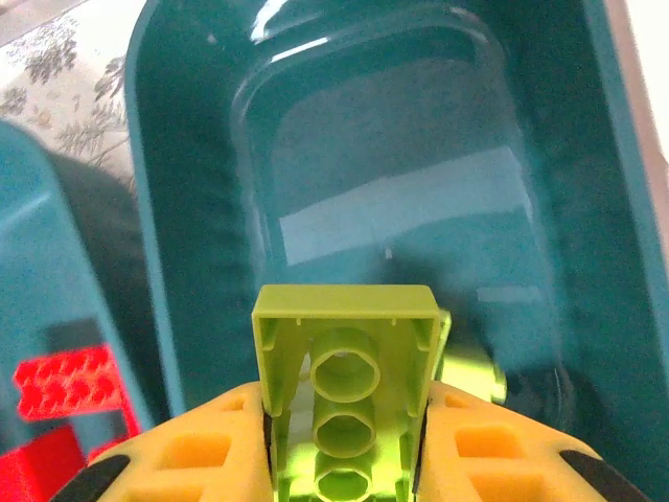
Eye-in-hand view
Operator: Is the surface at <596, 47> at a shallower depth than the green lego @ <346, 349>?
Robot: No.
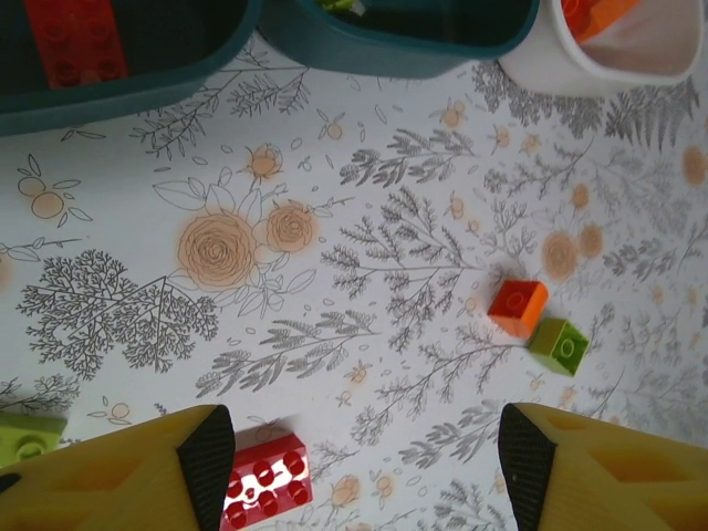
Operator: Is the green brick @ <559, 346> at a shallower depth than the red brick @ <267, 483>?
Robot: No.
